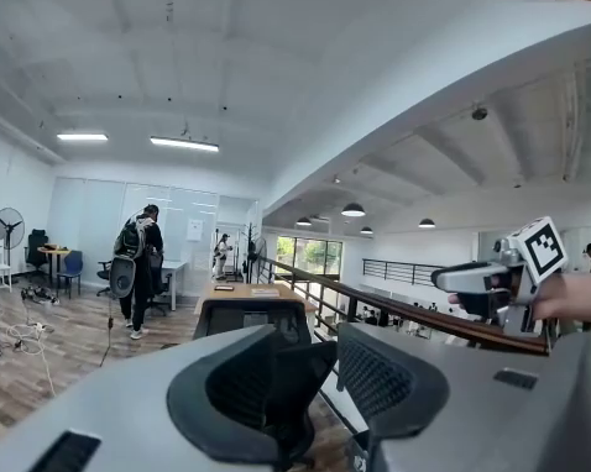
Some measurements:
[request] At what distance from the camera does point (399, 113) appear? Give it in metres. Number only.
[reply] 0.96
[request] At what distance from the camera does point (366, 80) appear? Give it in metres. Number only.
[reply] 1.28
[request] From the camera, how far is point (263, 84)? Give it in metres. Number only.
[reply] 2.43
[request] Given 5 meters, is point (171, 158) nearer the camera than that? (Y/N)
[reply] Y
[request] Camera distance of point (189, 289)? Give it in metres. Number only.
[reply] 3.72
[request] How far is point (189, 289) away from point (366, 80)? Give it in metres. Number only.
[reply] 4.56
